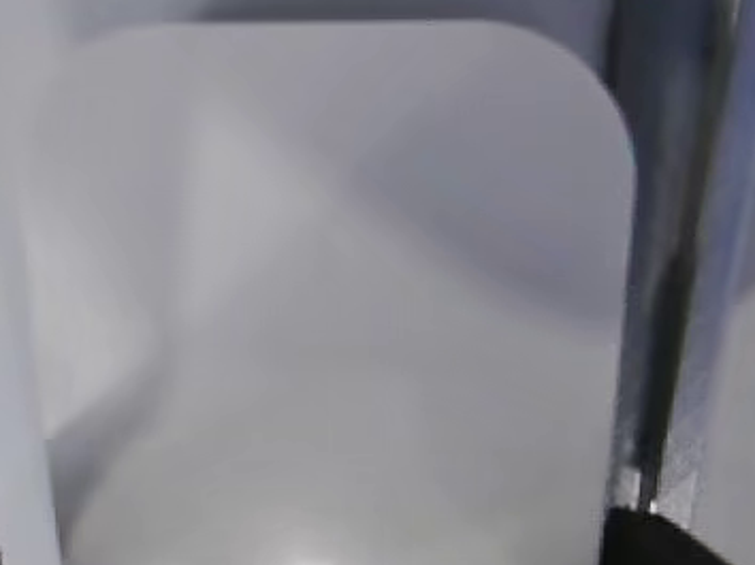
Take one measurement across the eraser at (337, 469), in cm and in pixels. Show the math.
True size ≈ 6.0 cm
Edges: (52, 469), (606, 469)
Size in the image = 606 - 52 = 554 px
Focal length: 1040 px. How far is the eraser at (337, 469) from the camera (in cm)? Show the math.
Depth = focal length · true size / size in the image = 1040 · 6.0 / 554 = 11.3 cm
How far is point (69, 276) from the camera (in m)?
0.109
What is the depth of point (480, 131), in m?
0.097
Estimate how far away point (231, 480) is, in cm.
11.4
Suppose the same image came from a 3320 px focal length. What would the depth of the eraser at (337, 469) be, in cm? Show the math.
Depth = focal length · true size / size in the image = 3320 · 6.0 / 554 = 36.0 cm
